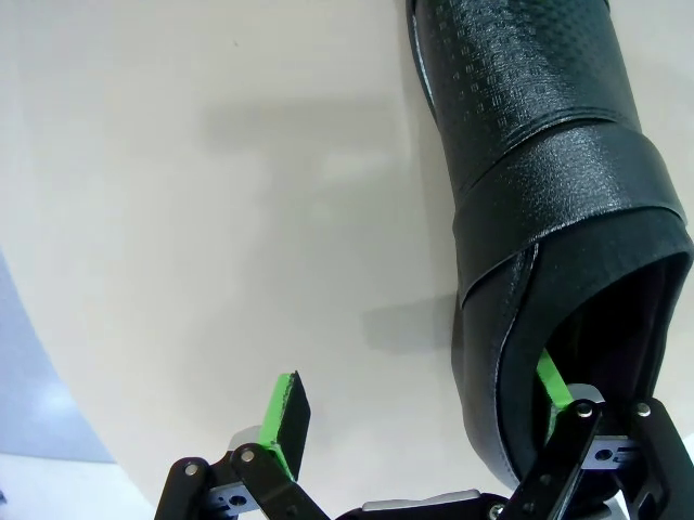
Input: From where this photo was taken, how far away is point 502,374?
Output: Approximately 3.9 inches.
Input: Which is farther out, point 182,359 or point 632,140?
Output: Point 182,359.
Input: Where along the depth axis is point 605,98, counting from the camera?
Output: Approximately 3.4 inches.
